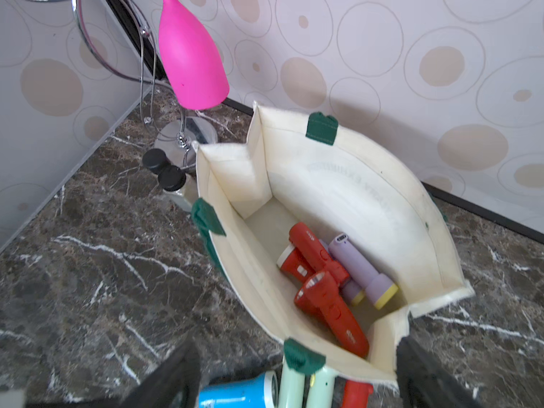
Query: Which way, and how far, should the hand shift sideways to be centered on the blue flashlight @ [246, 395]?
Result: Left 7.6 centimetres
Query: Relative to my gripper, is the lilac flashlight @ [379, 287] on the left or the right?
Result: Right
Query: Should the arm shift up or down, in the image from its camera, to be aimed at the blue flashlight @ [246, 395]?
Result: Down
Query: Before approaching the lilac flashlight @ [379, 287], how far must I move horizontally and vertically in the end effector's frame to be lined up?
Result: Right 12.1 centimetres, then down 16.5 centimetres
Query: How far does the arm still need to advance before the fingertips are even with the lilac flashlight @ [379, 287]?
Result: 21.8 centimetres
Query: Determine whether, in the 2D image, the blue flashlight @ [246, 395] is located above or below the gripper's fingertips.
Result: Below
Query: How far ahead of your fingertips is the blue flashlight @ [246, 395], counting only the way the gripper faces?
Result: 14.5 centimetres
